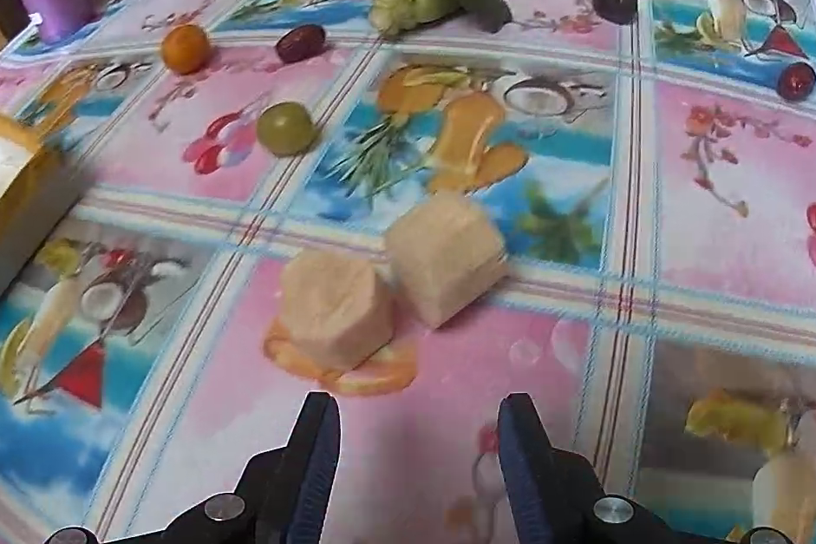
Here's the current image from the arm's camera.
range to the green fruit located at (283,127) (cm): 22.2
estimated width of the beige cube located at (447,256) (cm): 3.3
